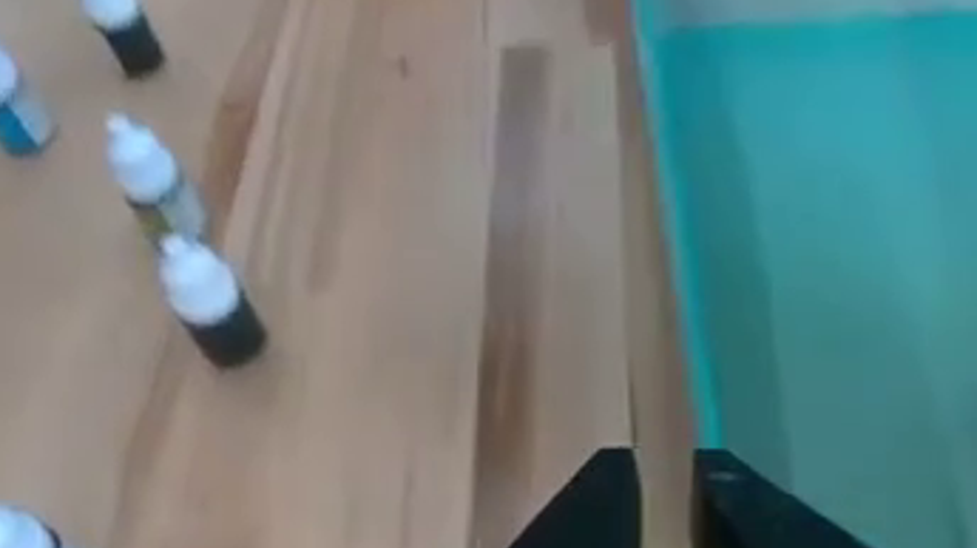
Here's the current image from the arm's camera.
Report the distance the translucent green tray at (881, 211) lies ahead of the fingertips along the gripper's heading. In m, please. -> 0.202
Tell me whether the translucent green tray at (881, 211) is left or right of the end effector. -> right
